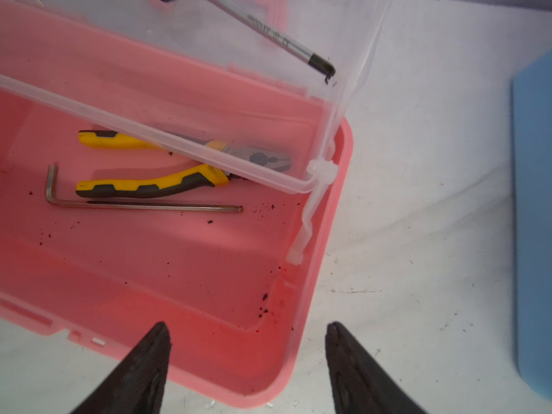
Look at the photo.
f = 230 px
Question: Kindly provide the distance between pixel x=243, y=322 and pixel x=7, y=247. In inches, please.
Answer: 7.7 in

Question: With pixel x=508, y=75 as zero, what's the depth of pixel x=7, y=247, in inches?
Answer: -2.9 in

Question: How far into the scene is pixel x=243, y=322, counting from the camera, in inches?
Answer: 7.0 in

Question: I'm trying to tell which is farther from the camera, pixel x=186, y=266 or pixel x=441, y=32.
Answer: pixel x=441, y=32

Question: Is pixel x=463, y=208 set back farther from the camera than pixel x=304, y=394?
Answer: yep

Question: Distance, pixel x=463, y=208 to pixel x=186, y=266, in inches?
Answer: 9.2 in

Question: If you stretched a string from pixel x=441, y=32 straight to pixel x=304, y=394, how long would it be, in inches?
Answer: 12.7 in

